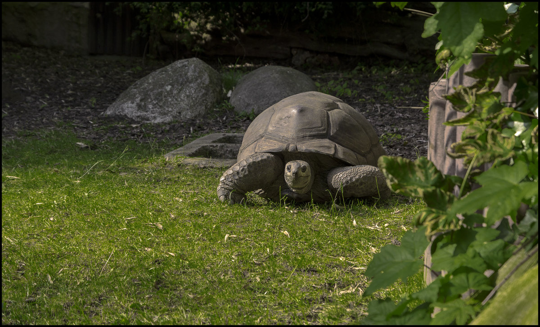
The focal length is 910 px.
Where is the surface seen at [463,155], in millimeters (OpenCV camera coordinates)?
(506, -22, 2365)

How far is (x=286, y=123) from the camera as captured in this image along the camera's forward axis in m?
6.14

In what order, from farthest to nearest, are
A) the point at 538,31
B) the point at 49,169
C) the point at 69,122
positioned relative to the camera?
the point at 69,122 → the point at 49,169 → the point at 538,31

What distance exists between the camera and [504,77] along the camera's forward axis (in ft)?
7.71

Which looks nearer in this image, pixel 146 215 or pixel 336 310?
pixel 336 310

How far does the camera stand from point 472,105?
2350 mm

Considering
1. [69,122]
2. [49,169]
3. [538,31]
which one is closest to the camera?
[538,31]

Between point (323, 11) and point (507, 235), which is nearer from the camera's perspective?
point (507, 235)

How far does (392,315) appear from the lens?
2.45 meters

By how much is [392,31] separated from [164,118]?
6329mm

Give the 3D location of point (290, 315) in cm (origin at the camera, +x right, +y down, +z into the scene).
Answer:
(7, 56, 334)

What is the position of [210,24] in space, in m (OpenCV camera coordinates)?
(-1.12, -2.64, 17.17)

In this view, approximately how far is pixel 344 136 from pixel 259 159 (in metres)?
0.69

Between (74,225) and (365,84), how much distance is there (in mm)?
9480

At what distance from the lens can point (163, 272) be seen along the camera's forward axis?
403cm

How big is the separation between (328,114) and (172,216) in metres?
1.43

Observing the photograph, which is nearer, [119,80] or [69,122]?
[69,122]

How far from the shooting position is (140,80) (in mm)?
12898

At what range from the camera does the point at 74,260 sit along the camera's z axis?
4.28 metres

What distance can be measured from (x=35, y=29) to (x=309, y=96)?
41.4 ft

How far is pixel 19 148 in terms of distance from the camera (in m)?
8.82

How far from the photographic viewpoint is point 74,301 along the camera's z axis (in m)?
3.52

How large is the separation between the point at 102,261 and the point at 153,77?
28.6 ft
